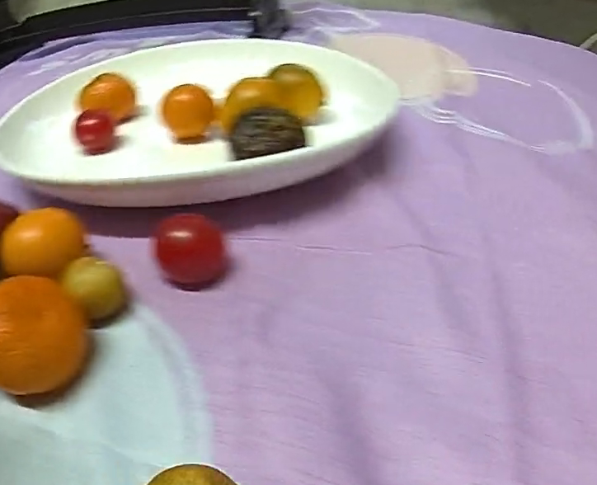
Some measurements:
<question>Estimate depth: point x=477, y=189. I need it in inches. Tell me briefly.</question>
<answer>Relative to the camera, point x=477, y=189 sits at a depth of 10.9 in.</answer>
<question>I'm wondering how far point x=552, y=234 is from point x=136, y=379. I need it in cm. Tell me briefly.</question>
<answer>A straight line from point x=136, y=379 to point x=552, y=234 would be 21.6 cm long.</answer>
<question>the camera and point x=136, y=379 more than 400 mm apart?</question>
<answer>no</answer>
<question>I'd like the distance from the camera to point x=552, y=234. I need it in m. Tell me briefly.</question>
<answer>Point x=552, y=234 is at a depth of 0.247 m.</answer>
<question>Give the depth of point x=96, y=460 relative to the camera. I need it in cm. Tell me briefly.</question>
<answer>Seen from the camera, point x=96, y=460 lies at a depth of 14.4 cm.</answer>
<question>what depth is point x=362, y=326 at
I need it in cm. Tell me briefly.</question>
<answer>Along the camera's viewing axis, point x=362, y=326 is 19.4 cm out.</answer>
